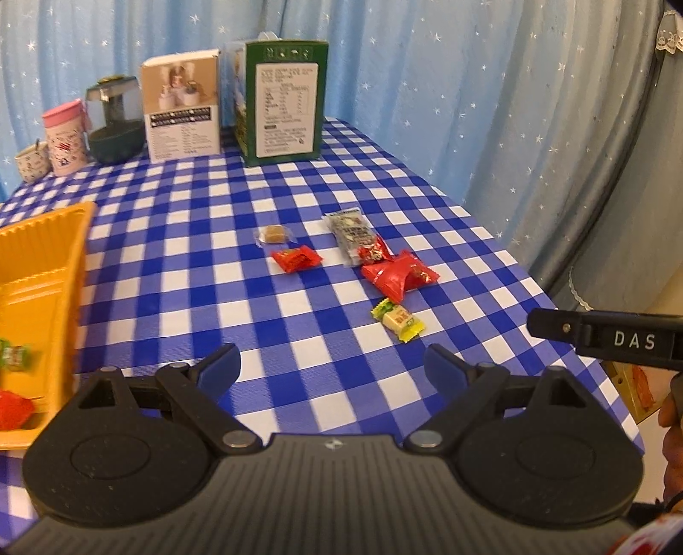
<question>farther from camera: the yellow-green candy seen at x=398, y=319 or the white box seen at x=182, y=111?</question>
<answer>the white box</answer>
<question>Which lies at the greater depth: the surface at x=559, y=232 or the surface at x=255, y=355?</question>
<answer>the surface at x=559, y=232</answer>
<question>Quick sanity check: the dark jar seen at x=115, y=119 more than 33 cm out from the camera? (Y/N)</question>
<answer>Y</answer>
<question>The small red packet seen at x=296, y=258 is it farther from camera than the green box seen at x=281, y=98? (Y/N)</question>
<answer>N</answer>
<question>Tell me how far it is between the large red packet seen at x=399, y=273 and the green box seen at x=281, y=98.</question>
<answer>32.0 cm</answer>
<question>Estimate the camera's range to the surface at x=471, y=46.</question>
<answer>64.6 cm</answer>
<question>camera-to-brown sweet seen at x=273, y=234 minus camera-to-large red packet seen at x=399, y=273?</question>
<answer>5.1 cm</answer>
<question>Out of the surface at x=186, y=167 and the surface at x=398, y=233, which is closer in?</question>
<answer>the surface at x=398, y=233</answer>
